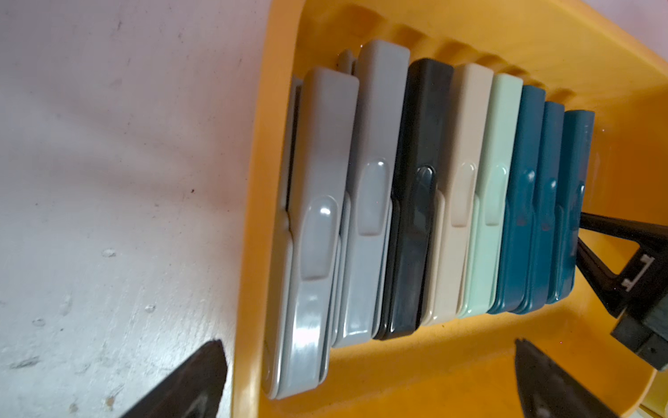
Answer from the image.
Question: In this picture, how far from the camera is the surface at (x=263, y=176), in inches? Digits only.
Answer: 3.3

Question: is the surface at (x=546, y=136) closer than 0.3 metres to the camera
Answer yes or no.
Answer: Yes.

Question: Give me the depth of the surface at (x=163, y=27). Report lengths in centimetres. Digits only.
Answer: 12.6

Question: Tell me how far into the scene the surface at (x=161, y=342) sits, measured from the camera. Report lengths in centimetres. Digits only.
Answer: 15.0

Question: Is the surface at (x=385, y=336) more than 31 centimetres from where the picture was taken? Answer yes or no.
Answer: No.

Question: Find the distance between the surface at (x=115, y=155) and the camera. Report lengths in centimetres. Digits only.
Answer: 12.9

